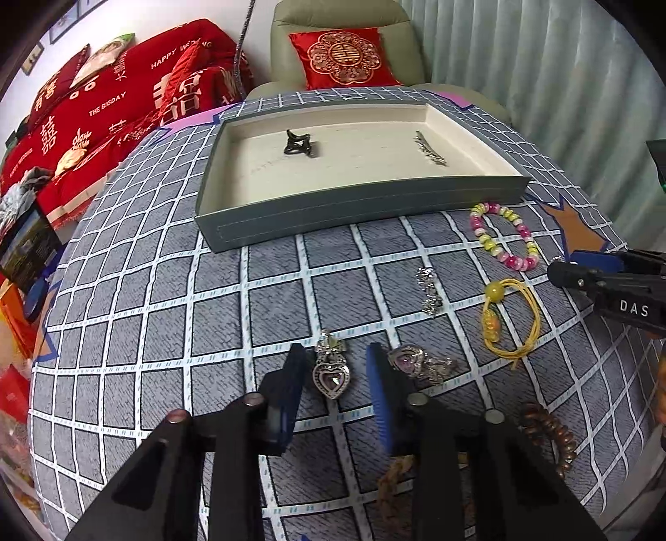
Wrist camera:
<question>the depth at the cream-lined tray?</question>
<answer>8.7 inches</answer>
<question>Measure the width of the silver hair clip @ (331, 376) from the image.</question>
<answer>0.6 inches</answer>
